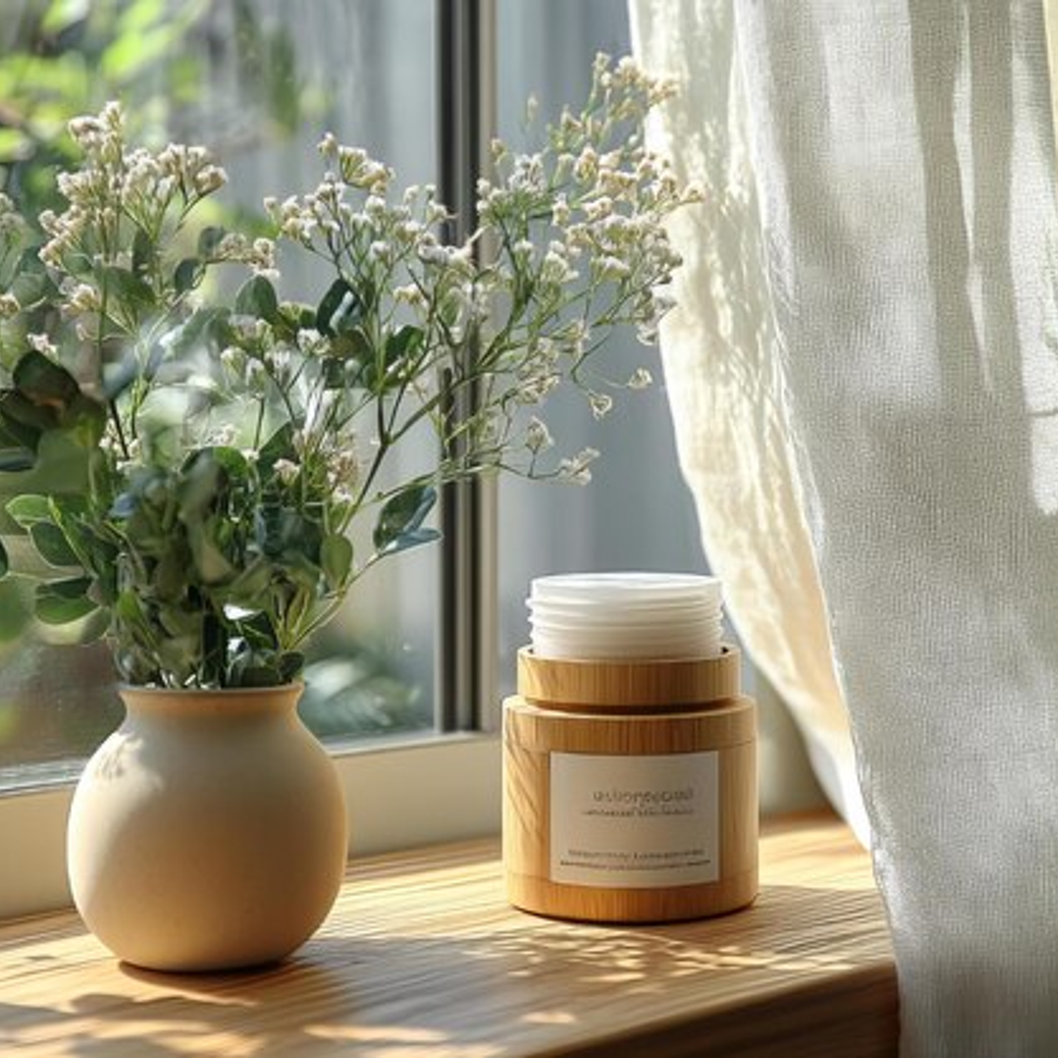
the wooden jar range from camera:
105.1 centimetres
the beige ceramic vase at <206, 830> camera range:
97.1 centimetres
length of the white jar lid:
6.4 centimetres
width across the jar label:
5.4 centimetres
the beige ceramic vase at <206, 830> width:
9.3 centimetres
